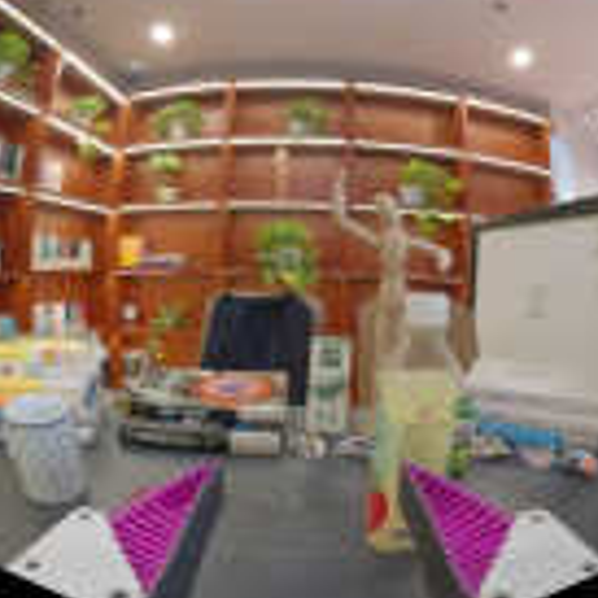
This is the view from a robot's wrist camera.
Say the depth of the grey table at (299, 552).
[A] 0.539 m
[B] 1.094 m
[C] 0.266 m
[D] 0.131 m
C
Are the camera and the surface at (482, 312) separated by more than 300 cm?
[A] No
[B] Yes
A
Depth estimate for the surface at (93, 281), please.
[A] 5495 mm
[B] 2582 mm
B
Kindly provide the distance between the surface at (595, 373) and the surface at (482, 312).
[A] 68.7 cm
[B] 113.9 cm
A
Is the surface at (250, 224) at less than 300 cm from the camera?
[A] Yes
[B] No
A
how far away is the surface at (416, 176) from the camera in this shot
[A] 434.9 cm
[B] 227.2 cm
B
